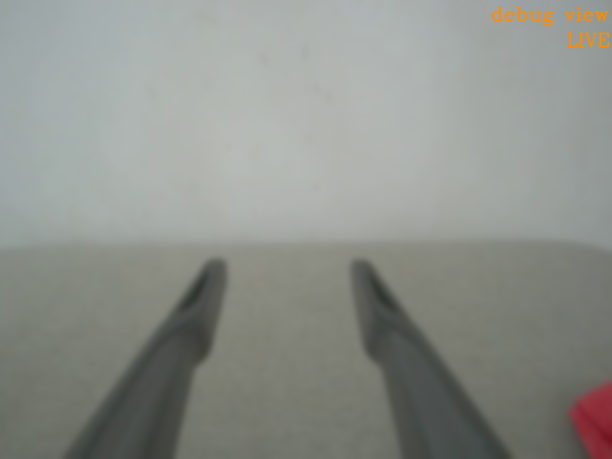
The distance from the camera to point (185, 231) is 65cm.
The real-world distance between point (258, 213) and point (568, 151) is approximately 55cm.
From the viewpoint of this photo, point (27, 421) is 23cm away.
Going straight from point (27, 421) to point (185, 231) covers 45cm.
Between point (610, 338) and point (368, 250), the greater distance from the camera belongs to point (368, 250).
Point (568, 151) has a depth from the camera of 53cm.
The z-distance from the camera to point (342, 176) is 57cm.
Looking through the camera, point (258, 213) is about 62cm away.
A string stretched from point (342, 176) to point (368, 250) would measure 17cm.
